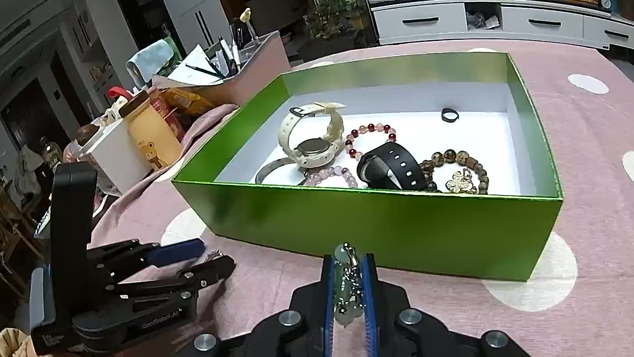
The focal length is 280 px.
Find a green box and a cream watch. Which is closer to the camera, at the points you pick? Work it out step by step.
Green box: pixel (494, 236), depth ≈ 12.6 cm
Cream watch: pixel (314, 151), depth ≈ 27.2 cm
Compare the depths: 12.6 < 27.2
Answer: green box
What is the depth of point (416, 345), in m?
0.067
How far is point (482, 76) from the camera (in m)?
0.252
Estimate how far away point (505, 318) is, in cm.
13.4
